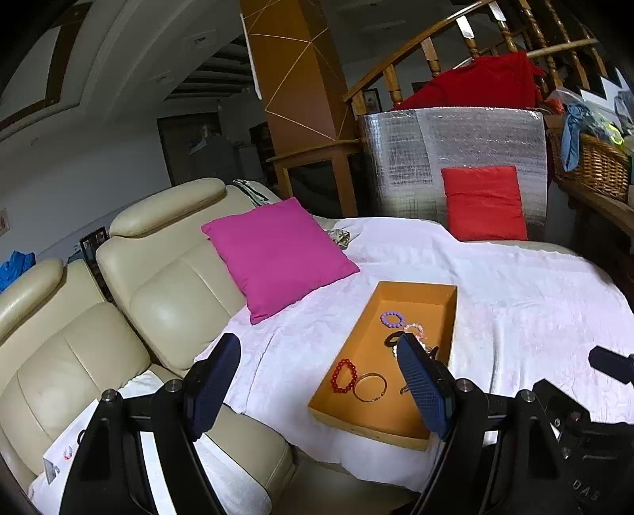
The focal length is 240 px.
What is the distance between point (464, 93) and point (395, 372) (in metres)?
1.250

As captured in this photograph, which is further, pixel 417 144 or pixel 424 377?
pixel 417 144

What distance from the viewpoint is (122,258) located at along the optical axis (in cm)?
61.9

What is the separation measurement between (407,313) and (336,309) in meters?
0.191

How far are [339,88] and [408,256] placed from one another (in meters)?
1.012

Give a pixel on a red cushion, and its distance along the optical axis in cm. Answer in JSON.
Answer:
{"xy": [484, 202], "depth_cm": 88.4}

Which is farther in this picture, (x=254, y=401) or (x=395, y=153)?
(x=395, y=153)

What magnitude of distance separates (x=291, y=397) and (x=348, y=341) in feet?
0.545

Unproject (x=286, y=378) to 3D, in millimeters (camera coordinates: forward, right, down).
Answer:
(488, -64, 229)

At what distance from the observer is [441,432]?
0.208ft

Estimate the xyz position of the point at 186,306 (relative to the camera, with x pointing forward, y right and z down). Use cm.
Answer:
(64.0, -38.3, 10.1)

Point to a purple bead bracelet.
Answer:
(391, 318)

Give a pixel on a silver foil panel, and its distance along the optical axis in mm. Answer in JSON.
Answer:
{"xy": [452, 147], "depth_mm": 961}

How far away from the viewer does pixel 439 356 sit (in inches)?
16.16

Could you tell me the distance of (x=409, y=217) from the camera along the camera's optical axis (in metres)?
1.277

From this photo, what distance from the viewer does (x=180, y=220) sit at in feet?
2.604

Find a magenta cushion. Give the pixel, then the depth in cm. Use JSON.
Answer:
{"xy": [277, 256], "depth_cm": 73.5}

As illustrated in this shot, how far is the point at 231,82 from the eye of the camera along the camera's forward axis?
3303mm

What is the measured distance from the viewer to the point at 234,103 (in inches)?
161.47

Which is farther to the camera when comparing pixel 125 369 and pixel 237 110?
pixel 237 110

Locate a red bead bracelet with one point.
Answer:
[344, 375]

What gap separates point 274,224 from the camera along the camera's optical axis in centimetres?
78.9

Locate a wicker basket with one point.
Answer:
(594, 163)
